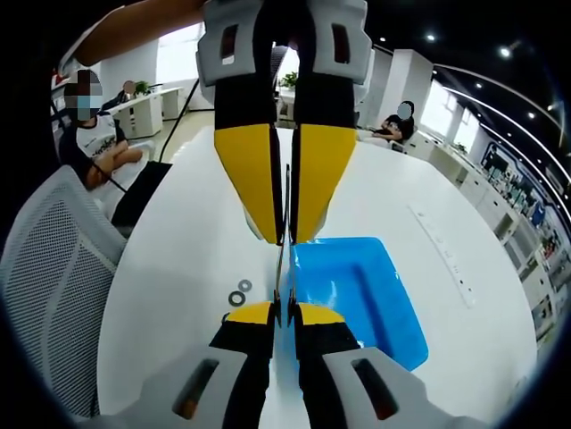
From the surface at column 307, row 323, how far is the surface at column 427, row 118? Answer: ~520.6 cm
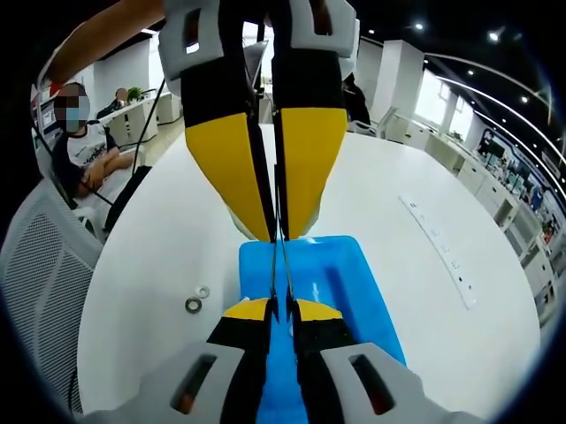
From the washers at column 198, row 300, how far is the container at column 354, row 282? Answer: ~16.7 cm
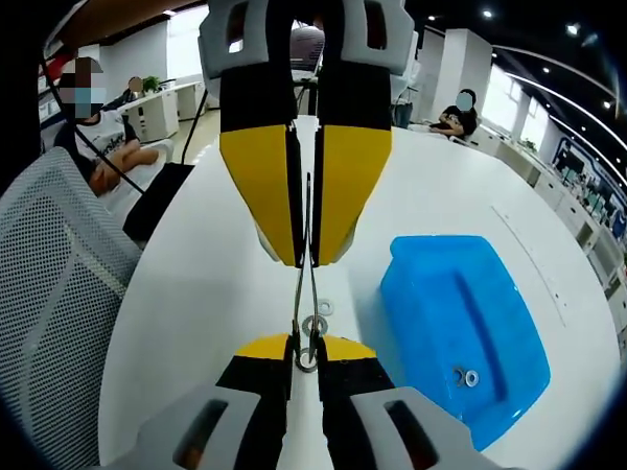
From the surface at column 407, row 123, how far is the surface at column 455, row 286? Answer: ~243.9 cm
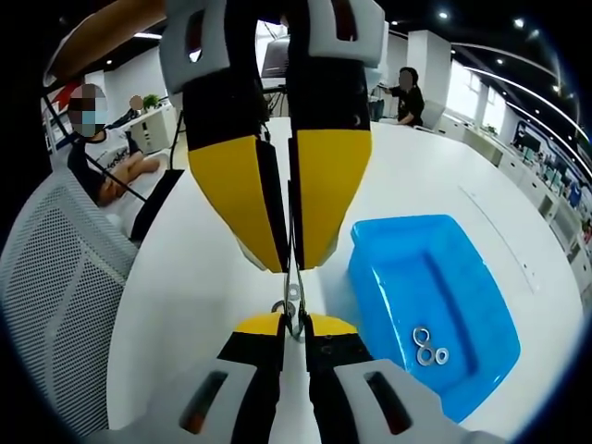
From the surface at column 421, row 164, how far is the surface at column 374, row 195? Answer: ~22.9 cm
